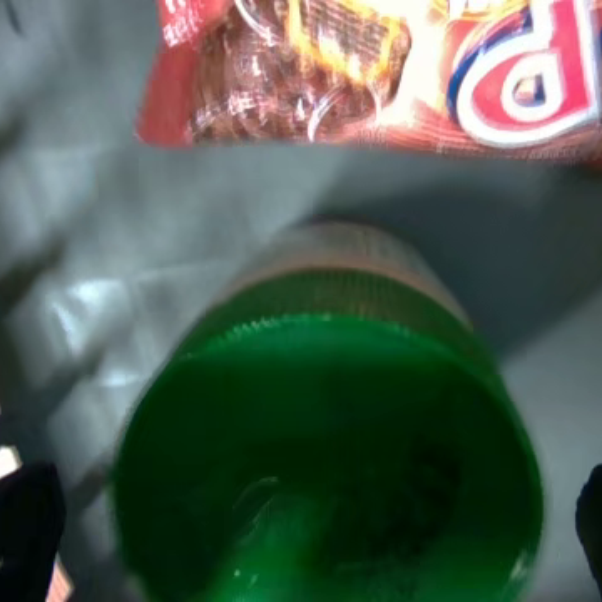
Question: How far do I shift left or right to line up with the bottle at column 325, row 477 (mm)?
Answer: For the bottle at column 325, row 477: 2 mm to the right.

